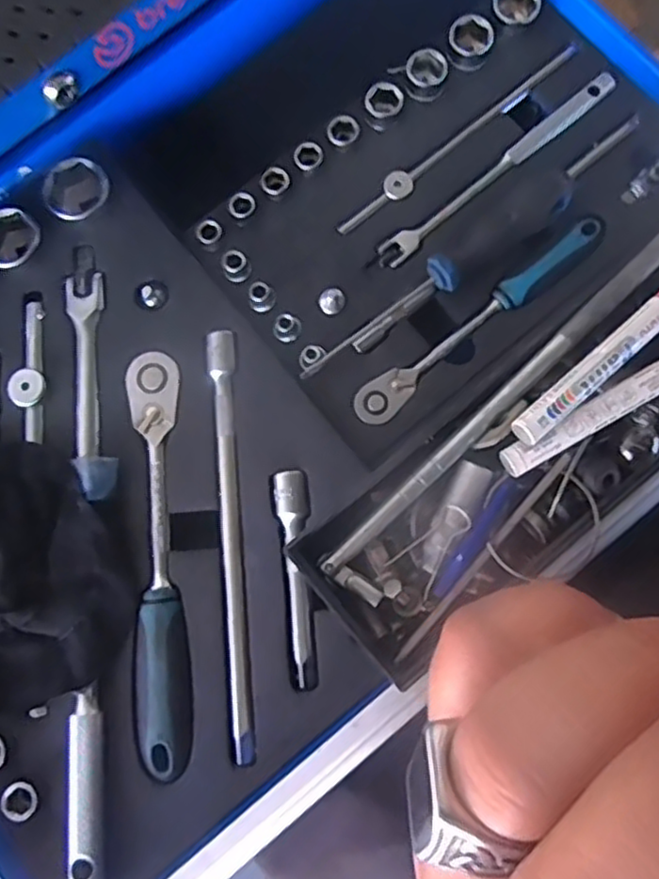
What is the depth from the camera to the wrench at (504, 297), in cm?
41.4
